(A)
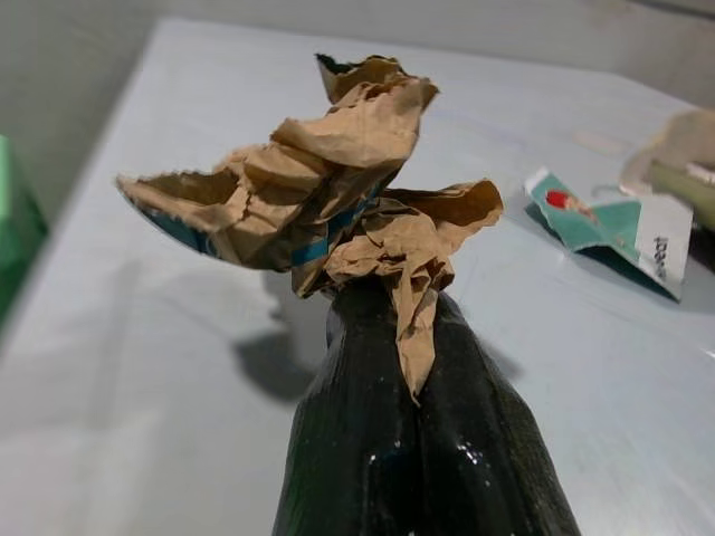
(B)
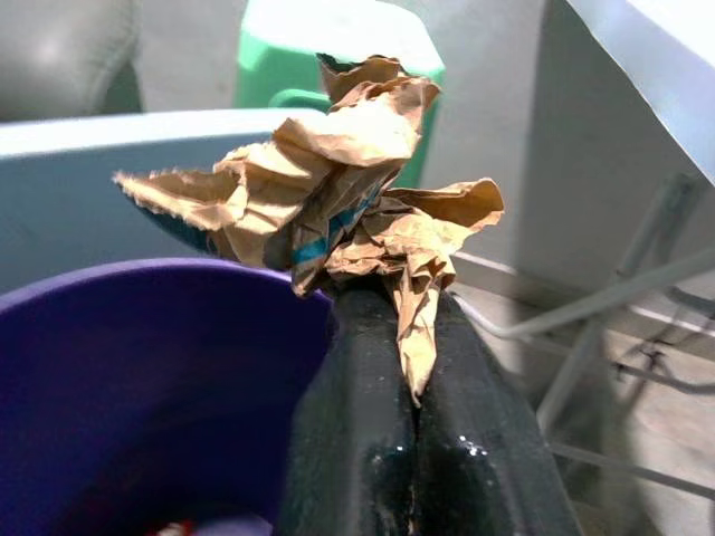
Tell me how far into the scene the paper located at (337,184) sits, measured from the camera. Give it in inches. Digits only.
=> 3.4
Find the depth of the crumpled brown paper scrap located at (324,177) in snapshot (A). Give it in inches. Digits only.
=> 3.7
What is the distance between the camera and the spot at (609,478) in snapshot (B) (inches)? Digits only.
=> 34.3
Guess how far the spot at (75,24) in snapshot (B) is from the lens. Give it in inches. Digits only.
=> 19.3
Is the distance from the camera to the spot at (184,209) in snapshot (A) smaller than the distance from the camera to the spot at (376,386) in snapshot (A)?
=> no
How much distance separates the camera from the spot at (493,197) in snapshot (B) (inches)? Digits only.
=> 3.9
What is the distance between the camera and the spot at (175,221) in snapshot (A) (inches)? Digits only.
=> 3.8
